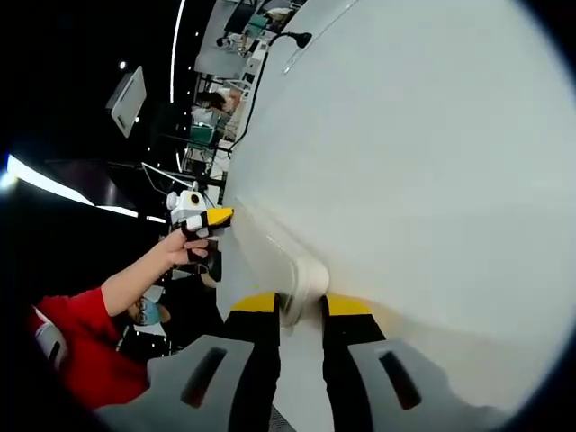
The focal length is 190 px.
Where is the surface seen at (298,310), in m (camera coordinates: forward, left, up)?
(0.110, 0.000, -0.064)

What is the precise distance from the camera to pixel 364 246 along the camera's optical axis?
10.9 cm

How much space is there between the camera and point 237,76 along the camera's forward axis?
4321 mm

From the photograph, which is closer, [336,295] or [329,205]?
[336,295]

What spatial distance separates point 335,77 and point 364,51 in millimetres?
46

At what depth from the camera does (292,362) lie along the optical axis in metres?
0.144

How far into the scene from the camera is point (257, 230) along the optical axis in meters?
0.178

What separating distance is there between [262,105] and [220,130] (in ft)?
5.834

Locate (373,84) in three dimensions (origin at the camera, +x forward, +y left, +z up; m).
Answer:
(0.116, -0.059, 0.097)

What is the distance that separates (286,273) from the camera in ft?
0.395

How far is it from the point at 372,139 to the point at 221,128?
2223 millimetres

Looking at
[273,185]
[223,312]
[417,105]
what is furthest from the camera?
[223,312]

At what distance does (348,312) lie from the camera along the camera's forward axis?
85 millimetres

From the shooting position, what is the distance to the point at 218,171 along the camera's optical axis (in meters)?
1.971

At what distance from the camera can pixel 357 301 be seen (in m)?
0.101

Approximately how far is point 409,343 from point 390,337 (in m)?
0.013

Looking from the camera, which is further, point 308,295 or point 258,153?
point 258,153
